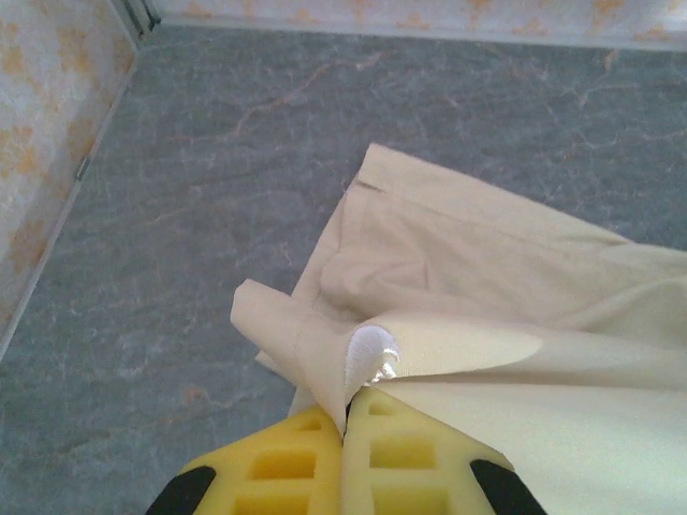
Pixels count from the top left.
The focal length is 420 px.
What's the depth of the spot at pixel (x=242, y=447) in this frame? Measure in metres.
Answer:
0.070 metres
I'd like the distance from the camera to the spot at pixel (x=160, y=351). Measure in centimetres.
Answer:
35.1 centimetres
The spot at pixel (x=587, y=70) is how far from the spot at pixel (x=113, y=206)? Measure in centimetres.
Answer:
52.8 centimetres
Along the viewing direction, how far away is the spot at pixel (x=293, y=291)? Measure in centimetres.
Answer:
36.7 centimetres
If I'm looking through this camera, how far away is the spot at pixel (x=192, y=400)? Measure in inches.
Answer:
13.1 inches
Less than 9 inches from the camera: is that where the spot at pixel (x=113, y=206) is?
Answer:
no
